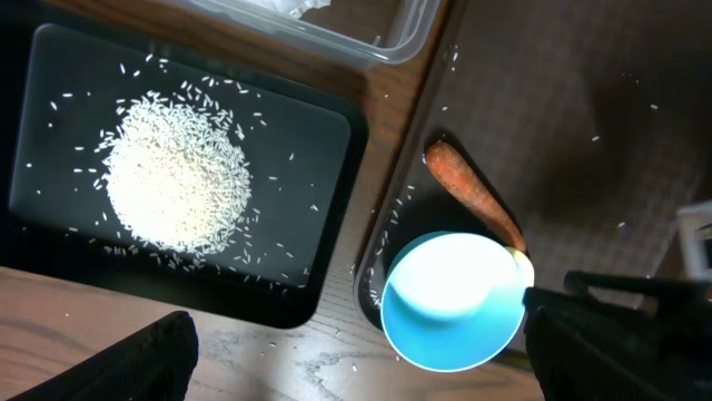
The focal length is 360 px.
**Please report the distance between the lens and the point at (654, 64). Measure in centimeters. Just the number.**
31

**please estimate depth for the point at (265, 174)
Measure in centimeters. Just the number.**
30

**In three-dimensional space, how far apart are the point at (545, 236) and the point at (239, 235), in centimeters? Just the number.**
28

**Straight-line distance, the point at (496, 360) to the point at (650, 58), in centimeters? Just the number.**
31

**Distance between the point at (265, 174) and the point at (654, 64) please
Measure in centimeters. Just the number.**
35

**Quick one: depth of the point at (239, 235), in centimeters? Just the number.**
31

**The point at (545, 236) is how far from the camera, in centimeters? Just the number.**
33

